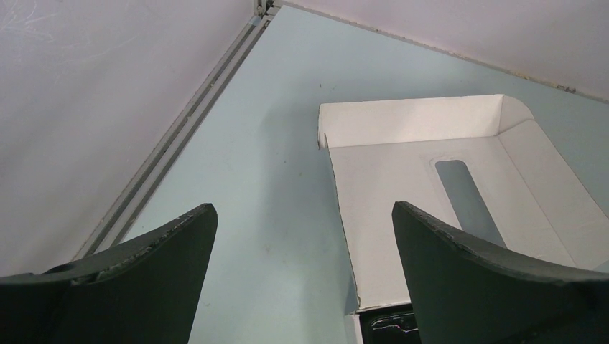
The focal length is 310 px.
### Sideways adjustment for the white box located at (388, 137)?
4.5 inches right.

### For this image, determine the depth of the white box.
17.0 inches, roughly.

